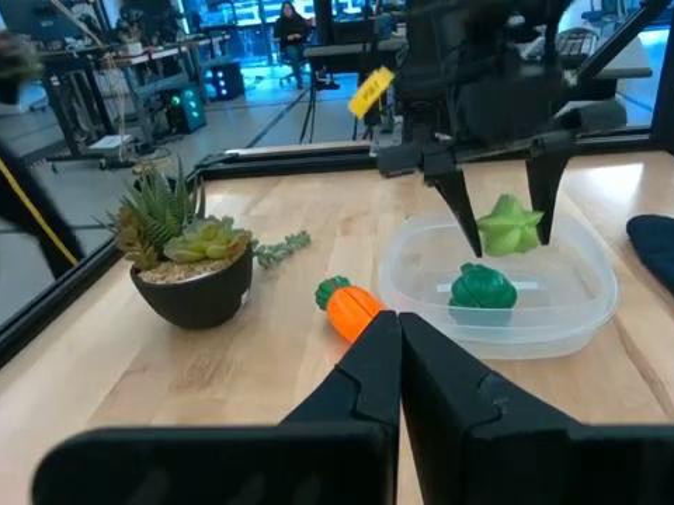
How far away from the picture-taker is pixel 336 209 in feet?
1.981

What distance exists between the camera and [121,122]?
438.1 cm

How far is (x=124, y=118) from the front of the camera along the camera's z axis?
4.457 metres

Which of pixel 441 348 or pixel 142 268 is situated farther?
pixel 142 268

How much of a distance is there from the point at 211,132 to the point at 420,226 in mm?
4367

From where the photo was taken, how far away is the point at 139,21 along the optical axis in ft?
14.038

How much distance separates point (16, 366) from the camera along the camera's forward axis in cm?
38.8

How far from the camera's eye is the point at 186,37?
14.857 feet

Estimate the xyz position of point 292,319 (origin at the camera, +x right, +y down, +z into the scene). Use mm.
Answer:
(-38, 58, 399)

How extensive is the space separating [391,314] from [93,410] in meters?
0.310

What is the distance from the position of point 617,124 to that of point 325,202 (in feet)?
1.256

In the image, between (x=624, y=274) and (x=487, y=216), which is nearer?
(x=487, y=216)

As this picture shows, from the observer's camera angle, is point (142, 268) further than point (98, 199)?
No

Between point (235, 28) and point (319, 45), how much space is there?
3.884 metres

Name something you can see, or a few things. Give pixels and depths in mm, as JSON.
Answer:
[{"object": "orange carrot", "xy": [350, 307], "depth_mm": 344}]

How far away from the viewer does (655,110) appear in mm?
648

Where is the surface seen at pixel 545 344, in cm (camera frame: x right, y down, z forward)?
(13.9, 6.1, 29.5)

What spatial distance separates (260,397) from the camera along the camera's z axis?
1.048ft
